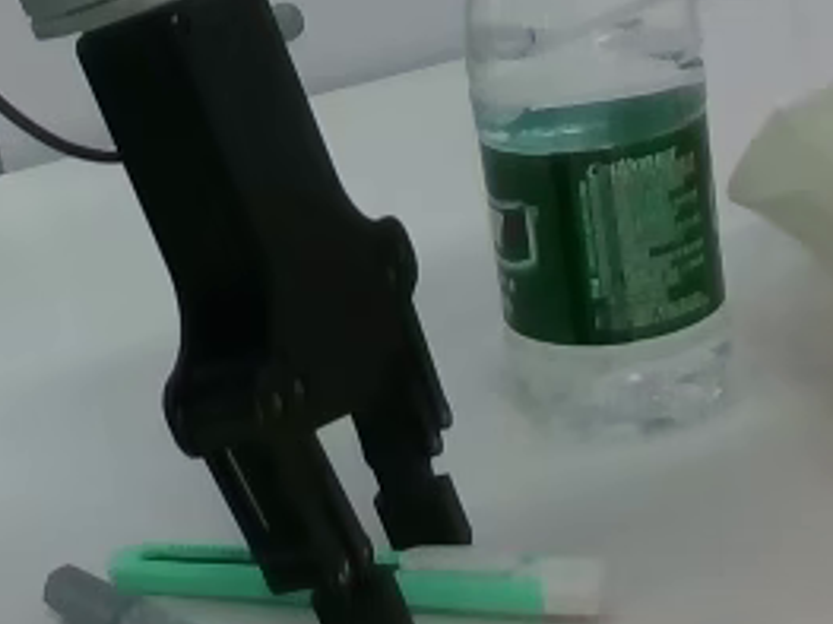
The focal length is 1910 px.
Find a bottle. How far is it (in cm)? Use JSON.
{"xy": [584, 20], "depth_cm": 47.6}
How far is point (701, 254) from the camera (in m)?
0.50
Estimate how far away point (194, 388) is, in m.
0.40
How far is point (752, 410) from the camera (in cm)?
51.5
